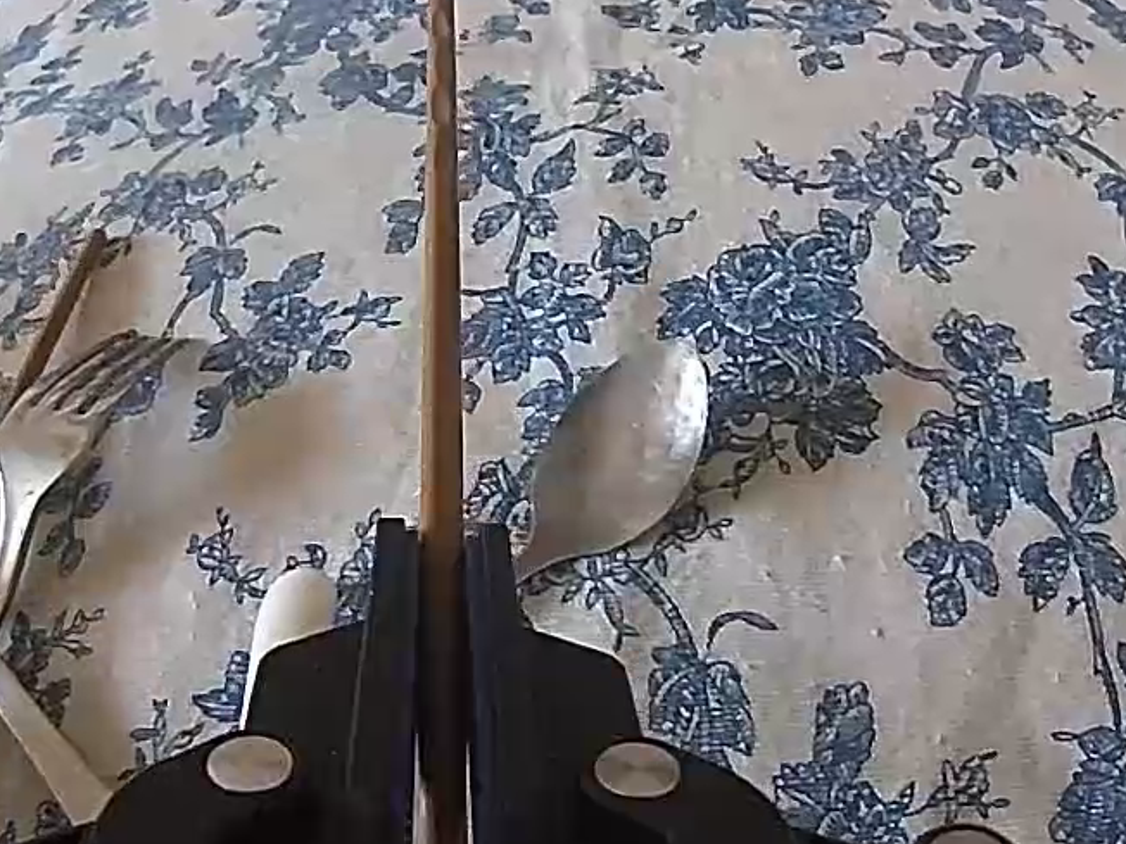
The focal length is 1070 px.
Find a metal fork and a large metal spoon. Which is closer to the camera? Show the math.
Metal fork: at (57, 422), depth ≈ 23.5 cm
Large metal spoon: at (613, 468), depth ≈ 19.3 cm
Depths: 19.3 < 23.5
Answer: large metal spoon
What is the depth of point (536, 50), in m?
0.306
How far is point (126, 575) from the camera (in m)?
0.209
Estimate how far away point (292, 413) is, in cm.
23.0
